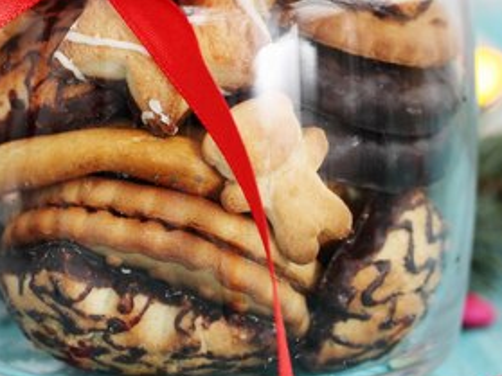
The maximum extent of the cookie at column 164, row 256 is roughly 61mm.
